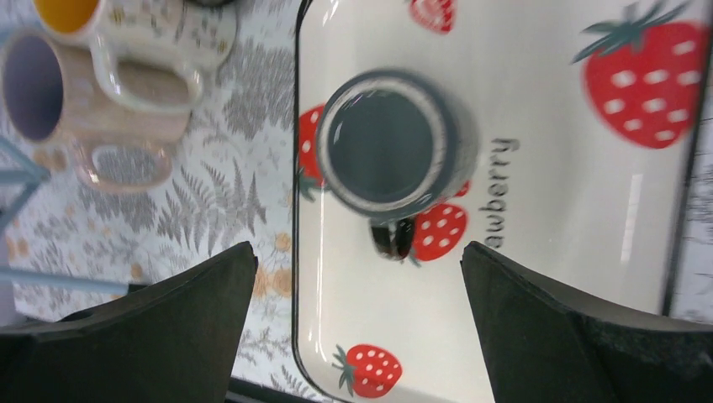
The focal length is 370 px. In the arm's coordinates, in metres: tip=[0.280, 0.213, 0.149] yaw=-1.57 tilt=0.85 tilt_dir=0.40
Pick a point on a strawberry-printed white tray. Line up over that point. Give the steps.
Strawberry-printed white tray: pixel (575, 86)
Where the gripper would land: (436, 210)
Offset right in the image ≈ 0.089 m
Offset up in the image ≈ 0.084 m
Image right, in the arm's axes = (cos(yaw), sin(yaw)) = (cos(-1.57), sin(-1.57)) = (0.001, -1.000)
Image up, in the arm's axes = (-sin(yaw), cos(yaw)) = (1.000, 0.001)
Move = offset right × image right + offset up × image up = 0.089 × (0.001, -1.000) + 0.084 × (1.000, 0.001) = (0.084, -0.089) m
Target = tip + move = (0.280, 0.213) + (0.084, -0.089) = (0.364, 0.124) m
Length of the move = √(0.084² + (-0.089)²) = 0.122 m
Lined up before moving (within 0.02 m)? 0.122 ≥ 0.02, so no
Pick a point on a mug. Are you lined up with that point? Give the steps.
Mug: pixel (171, 34)
Where the gripper would land: (436, 210)
Offset right in the image ≈ -0.188 m
Offset up in the image ≈ 0.137 m
Image right, in the arm's axes = (cos(yaw), sin(yaw)) = (cos(-1.57), sin(-1.57)) = (0.001, -1.000)
Image up, in the arm's axes = (-sin(yaw), cos(yaw)) = (1.000, 0.001)
Move = offset right × image right + offset up × image up = -0.188 × (0.001, -1.000) + 0.137 × (1.000, 0.001) = (0.137, 0.188) m
Target = tip + move = (0.280, 0.213) + (0.137, 0.188) = (0.417, 0.401) m
Length of the move = √(0.137² + 0.188²) = 0.233 m
Lined up (within 0.02 m)? 0.233 ≥ 0.02, so no
